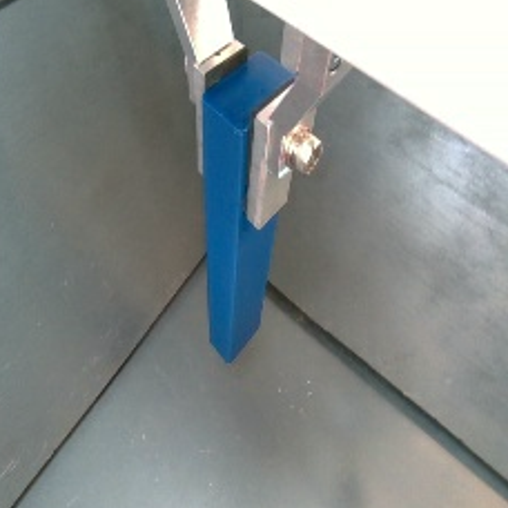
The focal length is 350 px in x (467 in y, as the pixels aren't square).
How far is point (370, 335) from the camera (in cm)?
28.2
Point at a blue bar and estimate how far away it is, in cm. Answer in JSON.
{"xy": [239, 255], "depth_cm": 16.7}
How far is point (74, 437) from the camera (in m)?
0.27
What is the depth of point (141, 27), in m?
0.29
